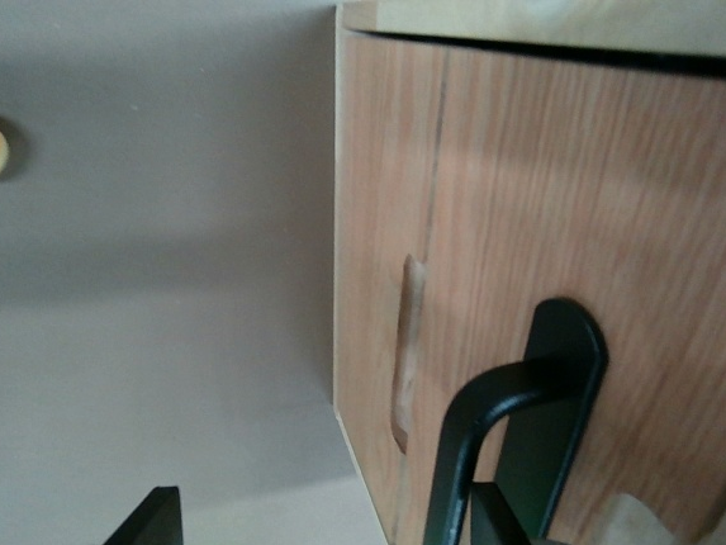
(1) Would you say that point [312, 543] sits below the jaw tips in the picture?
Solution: Yes.
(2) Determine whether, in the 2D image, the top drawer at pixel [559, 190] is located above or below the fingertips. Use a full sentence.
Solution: In the 2D image, the top drawer at pixel [559, 190] is above the fingertips.
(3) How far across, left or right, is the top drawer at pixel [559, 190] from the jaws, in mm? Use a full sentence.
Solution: The lateral move that lines the hand up with the top drawer at pixel [559, 190] is 67 millimeters right.
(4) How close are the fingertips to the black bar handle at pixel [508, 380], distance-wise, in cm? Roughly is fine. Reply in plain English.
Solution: Straight-line range from the fingertips to the black bar handle at pixel [508, 380]: 7 centimeters.
